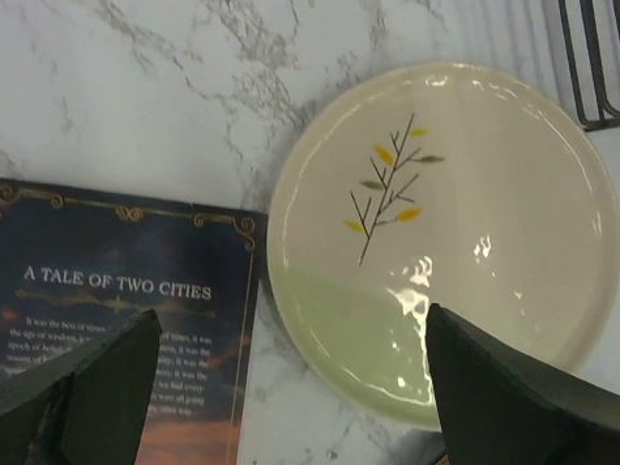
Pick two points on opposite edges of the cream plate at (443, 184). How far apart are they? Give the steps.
Physical size ≈ 21.1 cm
Edges: (279, 307), (603, 169)
Size in pixels = √((603 - 279)² + (307 - 169)²) = 352 px
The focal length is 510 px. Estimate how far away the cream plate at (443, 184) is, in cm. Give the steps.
Depth = focal length × physical size / size in pixels = 510 × 21.1 / 352 = 30.6 cm
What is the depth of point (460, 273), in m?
0.300
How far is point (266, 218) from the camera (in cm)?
27.8
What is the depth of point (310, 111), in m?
0.299
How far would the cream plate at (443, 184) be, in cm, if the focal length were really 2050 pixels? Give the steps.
Depth = focal length × physical size / size in pixels = 2050 × 21.1 / 352 = 122.9 cm
